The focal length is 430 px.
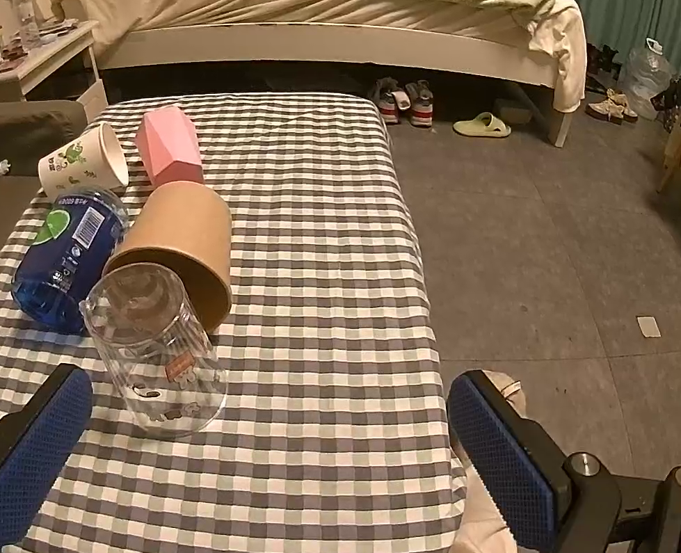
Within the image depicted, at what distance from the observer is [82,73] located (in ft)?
3.806

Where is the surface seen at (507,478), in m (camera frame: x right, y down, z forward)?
(0.037, 0.043, 0.081)

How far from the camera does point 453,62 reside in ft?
4.272

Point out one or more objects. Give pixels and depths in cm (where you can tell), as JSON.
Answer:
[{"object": "brown paper cup", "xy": [179, 248], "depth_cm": 23.7}, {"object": "clear glass cup", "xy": [161, 353]}, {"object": "checked table", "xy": [307, 447], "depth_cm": 24.4}]

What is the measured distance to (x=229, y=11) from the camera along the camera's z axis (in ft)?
3.837

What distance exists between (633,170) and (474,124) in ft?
2.552

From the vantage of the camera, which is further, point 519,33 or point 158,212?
point 519,33

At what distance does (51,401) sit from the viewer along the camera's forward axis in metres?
0.077

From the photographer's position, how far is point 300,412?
25.9 cm

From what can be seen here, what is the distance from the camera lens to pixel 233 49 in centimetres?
125.7

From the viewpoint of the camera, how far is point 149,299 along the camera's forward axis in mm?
200

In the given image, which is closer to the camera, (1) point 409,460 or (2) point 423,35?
(1) point 409,460

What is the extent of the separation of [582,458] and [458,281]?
38.84 inches

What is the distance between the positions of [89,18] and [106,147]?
125.7cm

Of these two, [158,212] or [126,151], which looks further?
[126,151]

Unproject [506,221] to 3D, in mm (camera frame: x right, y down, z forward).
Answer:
(495, -153, 1196)

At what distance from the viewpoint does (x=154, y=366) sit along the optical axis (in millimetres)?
195

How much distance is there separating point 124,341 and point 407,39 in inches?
54.13
